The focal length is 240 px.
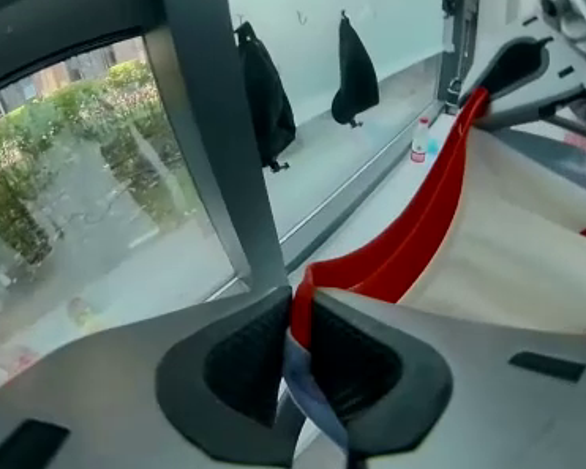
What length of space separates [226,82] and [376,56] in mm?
619

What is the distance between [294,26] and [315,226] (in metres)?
0.528

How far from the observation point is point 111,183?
11.65 inches

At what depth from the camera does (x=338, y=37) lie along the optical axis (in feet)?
1.442

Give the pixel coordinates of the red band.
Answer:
[413, 232]

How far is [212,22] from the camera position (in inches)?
7.16

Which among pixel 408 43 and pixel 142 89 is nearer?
pixel 142 89

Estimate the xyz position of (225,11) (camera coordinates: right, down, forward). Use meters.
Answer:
(-0.077, -0.239, 0.181)

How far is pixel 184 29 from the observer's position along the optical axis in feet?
0.552

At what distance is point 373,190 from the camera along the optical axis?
0.850 meters

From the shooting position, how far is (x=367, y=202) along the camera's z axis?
819 millimetres

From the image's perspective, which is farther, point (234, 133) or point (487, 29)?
point (487, 29)

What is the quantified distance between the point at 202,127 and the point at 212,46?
95mm

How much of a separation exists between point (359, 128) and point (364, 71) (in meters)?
0.262

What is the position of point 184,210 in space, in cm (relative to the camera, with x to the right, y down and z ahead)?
(-19.5, -3.7, 40.5)

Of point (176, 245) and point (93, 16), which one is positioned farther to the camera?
point (176, 245)

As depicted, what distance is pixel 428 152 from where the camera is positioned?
38.20 inches

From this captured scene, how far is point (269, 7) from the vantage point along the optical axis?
0.293 meters
